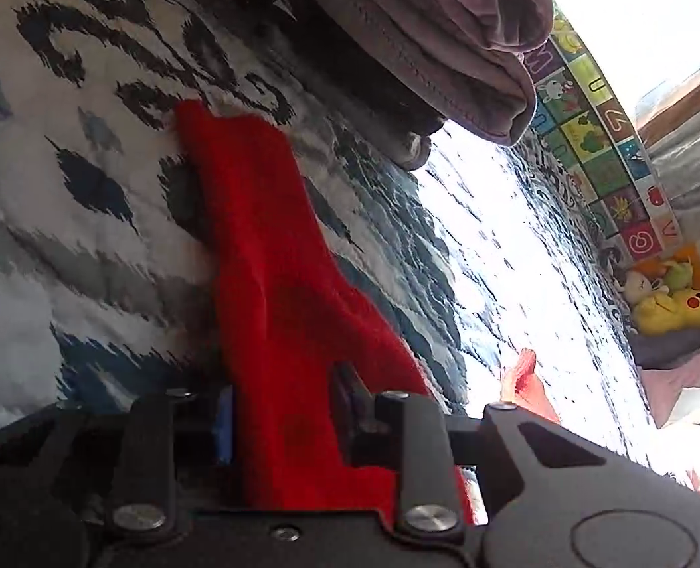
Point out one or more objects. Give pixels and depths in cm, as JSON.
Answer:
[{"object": "fuzzy red knit garment", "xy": [264, 255], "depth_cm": 17.4}, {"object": "colourful alphabet play mat", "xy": [593, 123], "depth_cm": 157.2}]

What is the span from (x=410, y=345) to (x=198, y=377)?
140 millimetres

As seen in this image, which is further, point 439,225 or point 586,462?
point 439,225

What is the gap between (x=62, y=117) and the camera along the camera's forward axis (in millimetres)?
140

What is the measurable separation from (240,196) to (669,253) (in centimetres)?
208.2

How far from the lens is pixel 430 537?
0.06m

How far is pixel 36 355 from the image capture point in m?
0.10

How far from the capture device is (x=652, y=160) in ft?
5.18

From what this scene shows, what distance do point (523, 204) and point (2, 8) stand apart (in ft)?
2.96

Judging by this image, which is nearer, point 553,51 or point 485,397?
point 485,397

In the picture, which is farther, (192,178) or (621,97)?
(621,97)

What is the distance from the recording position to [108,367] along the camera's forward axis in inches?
4.69

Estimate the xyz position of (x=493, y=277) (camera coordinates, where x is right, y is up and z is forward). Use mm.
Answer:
(136, 6, 458)

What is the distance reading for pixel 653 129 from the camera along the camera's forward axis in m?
1.55

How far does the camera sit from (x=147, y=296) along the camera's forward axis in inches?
5.53

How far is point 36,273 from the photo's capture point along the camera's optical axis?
112mm

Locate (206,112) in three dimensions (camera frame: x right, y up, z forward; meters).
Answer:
(-0.060, 0.073, 0.196)

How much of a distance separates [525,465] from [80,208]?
5.34 inches
